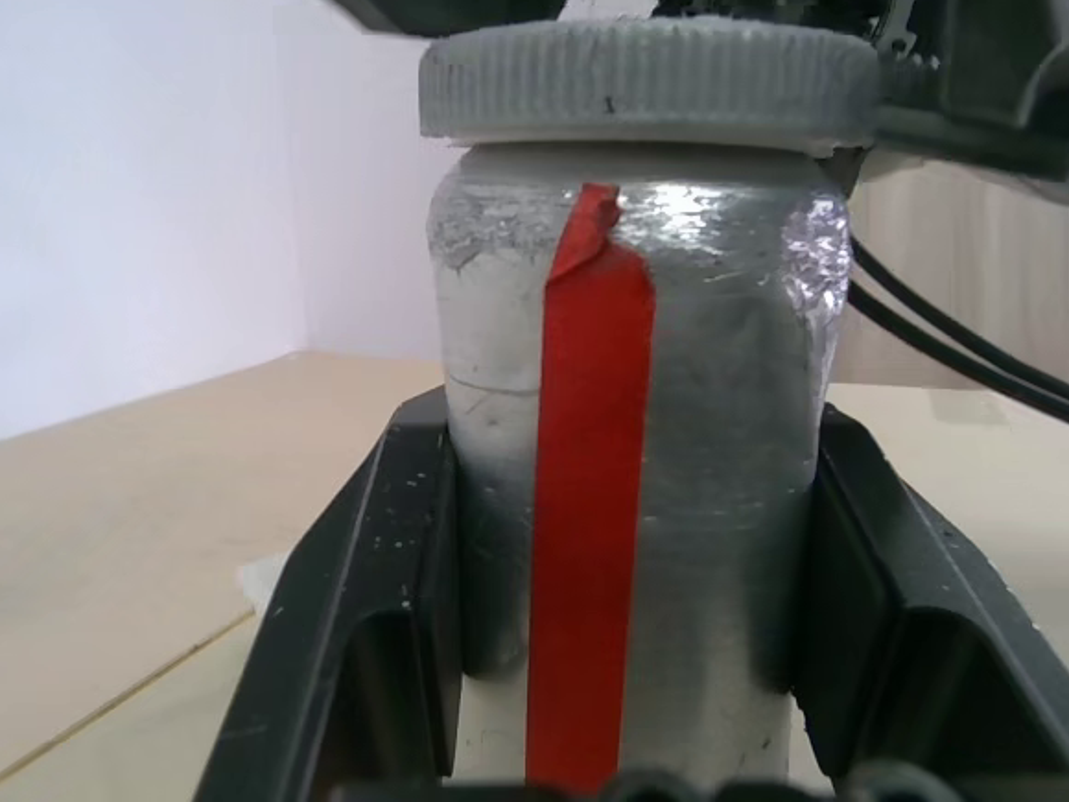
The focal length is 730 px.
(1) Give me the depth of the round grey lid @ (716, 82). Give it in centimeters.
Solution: 5.9 cm
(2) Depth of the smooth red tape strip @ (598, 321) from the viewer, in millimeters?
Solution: 63 mm
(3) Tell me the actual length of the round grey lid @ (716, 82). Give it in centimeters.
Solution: 4.2 cm
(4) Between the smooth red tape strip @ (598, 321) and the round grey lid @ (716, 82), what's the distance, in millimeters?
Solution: 22 mm
